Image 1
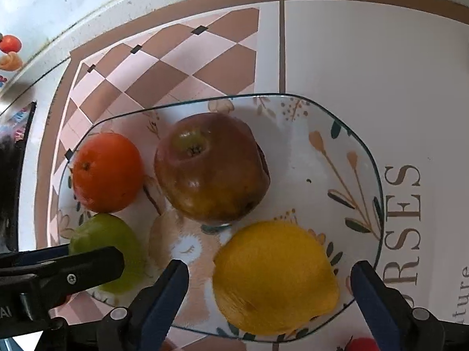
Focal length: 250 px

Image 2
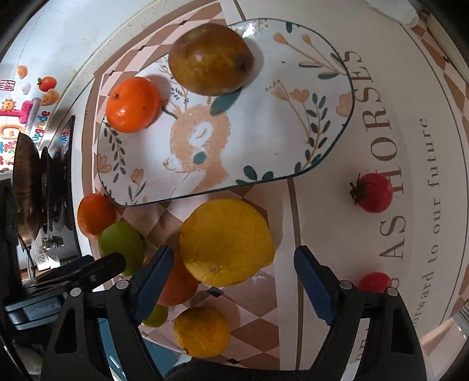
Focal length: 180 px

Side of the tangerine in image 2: left.
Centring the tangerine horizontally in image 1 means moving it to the right.
